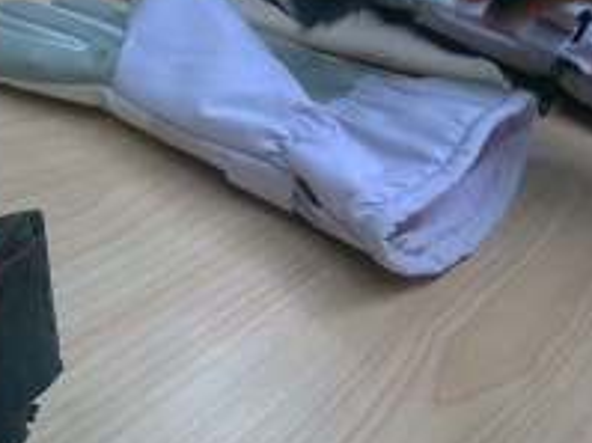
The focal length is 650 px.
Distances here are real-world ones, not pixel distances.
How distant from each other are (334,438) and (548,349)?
0.245 feet

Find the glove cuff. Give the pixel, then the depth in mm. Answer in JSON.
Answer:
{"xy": [441, 188], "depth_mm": 198}

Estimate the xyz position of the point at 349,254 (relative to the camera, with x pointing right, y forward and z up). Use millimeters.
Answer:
(18, 216, -11)

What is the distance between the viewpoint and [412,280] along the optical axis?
0.208 meters

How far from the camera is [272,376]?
0.169 m

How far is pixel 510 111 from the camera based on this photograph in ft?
0.731

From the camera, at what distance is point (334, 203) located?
198mm

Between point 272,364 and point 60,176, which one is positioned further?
point 60,176

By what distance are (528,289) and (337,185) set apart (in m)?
0.073

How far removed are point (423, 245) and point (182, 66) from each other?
0.109m

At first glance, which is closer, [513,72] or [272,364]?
[272,364]

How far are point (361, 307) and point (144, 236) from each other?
0.073 m

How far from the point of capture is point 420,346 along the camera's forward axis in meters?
0.184

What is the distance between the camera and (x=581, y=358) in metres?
0.187

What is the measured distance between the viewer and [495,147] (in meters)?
0.227

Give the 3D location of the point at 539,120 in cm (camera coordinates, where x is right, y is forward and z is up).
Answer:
(12.4, 32.5, 5.1)

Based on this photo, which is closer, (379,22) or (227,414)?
(227,414)

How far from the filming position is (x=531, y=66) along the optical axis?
341mm
